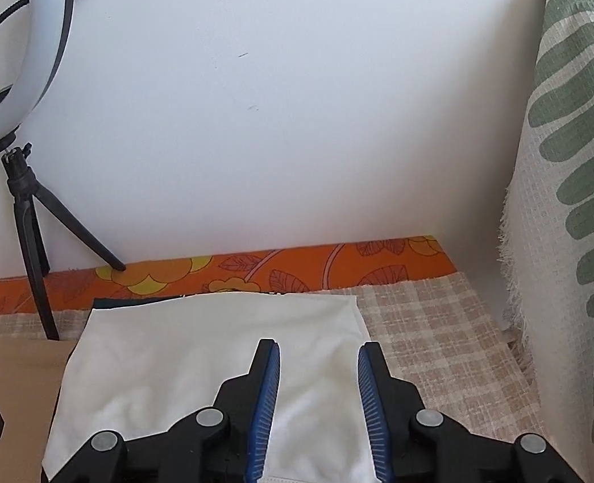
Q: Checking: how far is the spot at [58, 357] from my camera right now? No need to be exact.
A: 29 centimetres from the camera.
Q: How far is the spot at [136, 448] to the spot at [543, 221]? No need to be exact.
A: Approximately 39 centimetres.
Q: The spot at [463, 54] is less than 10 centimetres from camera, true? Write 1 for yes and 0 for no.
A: 0
